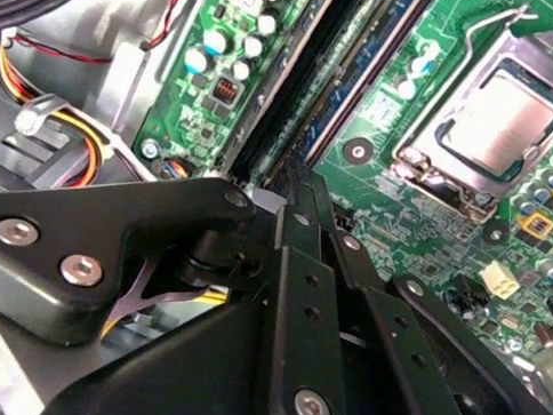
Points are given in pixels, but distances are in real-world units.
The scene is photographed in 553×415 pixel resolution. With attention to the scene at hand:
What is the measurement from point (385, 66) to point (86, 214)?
0.410ft

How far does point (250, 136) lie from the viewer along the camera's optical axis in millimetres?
179

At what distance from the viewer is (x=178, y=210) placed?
102mm

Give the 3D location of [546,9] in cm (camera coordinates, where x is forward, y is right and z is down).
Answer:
(15.8, 9.3, -6.8)

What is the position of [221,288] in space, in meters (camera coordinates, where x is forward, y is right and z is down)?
(0.113, -0.014, 0.020)

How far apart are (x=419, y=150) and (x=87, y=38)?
14.1 cm

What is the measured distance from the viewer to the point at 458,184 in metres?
0.188

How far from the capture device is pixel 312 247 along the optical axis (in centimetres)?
11.5

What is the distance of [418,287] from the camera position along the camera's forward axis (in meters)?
0.123

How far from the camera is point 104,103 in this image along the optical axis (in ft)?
0.607

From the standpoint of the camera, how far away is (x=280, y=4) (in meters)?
0.153

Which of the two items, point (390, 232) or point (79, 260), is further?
point (390, 232)

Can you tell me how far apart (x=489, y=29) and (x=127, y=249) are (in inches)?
5.71

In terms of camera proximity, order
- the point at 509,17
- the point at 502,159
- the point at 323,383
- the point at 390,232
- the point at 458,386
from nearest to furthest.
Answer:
1. the point at 323,383
2. the point at 458,386
3. the point at 509,17
4. the point at 502,159
5. the point at 390,232

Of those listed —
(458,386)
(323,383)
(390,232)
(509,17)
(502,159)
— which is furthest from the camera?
(390,232)

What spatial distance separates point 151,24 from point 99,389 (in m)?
0.152

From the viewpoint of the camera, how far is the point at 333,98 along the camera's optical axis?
17.2cm

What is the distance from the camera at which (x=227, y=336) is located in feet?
0.264

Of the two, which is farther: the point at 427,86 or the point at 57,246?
the point at 427,86

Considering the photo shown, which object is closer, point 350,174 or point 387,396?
point 387,396

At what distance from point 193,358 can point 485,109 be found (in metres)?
0.147

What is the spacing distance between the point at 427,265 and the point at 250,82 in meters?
0.118

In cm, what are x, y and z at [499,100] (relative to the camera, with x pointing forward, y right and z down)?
(16.9, 8.2, -4.0)
